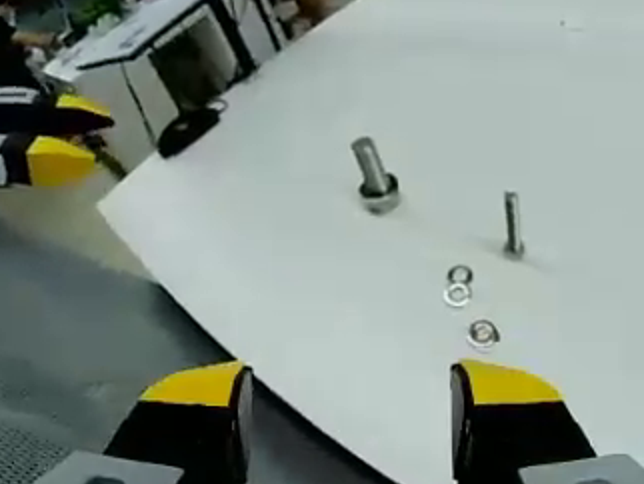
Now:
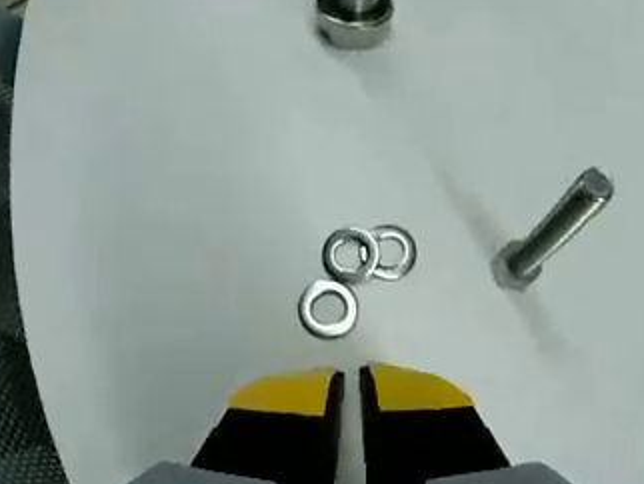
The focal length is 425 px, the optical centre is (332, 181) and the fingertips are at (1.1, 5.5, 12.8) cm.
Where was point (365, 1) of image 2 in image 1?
[385, 184]
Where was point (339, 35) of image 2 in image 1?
[379, 205]
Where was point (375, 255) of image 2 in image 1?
[461, 286]
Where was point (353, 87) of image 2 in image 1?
[397, 226]
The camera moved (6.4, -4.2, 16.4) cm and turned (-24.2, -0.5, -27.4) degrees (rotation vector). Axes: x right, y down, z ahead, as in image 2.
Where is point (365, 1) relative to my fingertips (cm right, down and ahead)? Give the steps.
Match in image 1: (385, 184)
Lens distortion: small
Corrected for the turn = (385, 184) rotated by (24.2, 0.5, 27.4) degrees = (430, 29)
Shift in x = 430 − 365 = 65 px
Pixels from centre = 430 − 332 = 98 px
Depth = (focal length × move right − pixels from centre × move ahead) / shift = (425 × 6.4 − 98 × 16.4) / 65 = (2720 − 1607.2) / 65 = 1112.8 / 65 = 17.1 cm
Right of the camera ≈ 1.4 cm
Down from the camera ≈ -7.8 cm
From the fingertips = (right, down, depth) − fingertips = (1.4, -7.8, 17.1) − (1.1, 5.5, 12.8) = (0.3, -13.3, 4.3) cm
Would the fingertips close on that exact spot? no
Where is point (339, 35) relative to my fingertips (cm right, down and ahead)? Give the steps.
Match in image 1: (379, 205)
Lens distortion: small
Corrected for the turn = (379, 205) rotated by (24.2, 0.5, 27.4) degrees = (412, 47)
Shift in x = 412 − 339 = 73 px
Pixels from centre = 412 − 332 = 80 px
Depth = (focal length × move right − pixels from centre × move ahead) / shift = (425 × 6.4 − 80 × 16.4) / 73 = (2720 − 1312) / 73 = 1408 / 73 = 19.3 cm
Right of the camera ≈ 0.3 cm
Down from the camera ≈ -7.0 cm
From the fingertips = (right, down, depth) − fingertips = (0.3, -7.0, 19.3) − (1.1, 5.5, 12.8) = (-0.8, -12.5, 6.5) cm
Would the fingertips close on that exact spot? no
